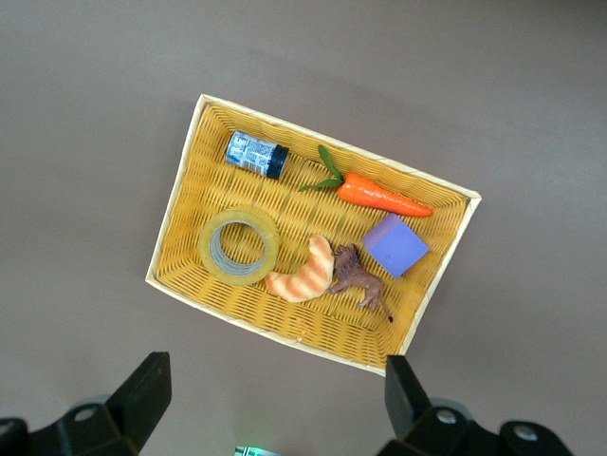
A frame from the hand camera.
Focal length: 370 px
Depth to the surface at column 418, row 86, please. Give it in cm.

51.4

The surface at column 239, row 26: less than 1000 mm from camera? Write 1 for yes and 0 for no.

1

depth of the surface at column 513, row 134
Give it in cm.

51.8

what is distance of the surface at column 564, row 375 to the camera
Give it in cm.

57.7

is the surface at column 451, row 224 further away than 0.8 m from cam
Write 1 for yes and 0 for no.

0

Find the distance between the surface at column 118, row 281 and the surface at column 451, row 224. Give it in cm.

52.0

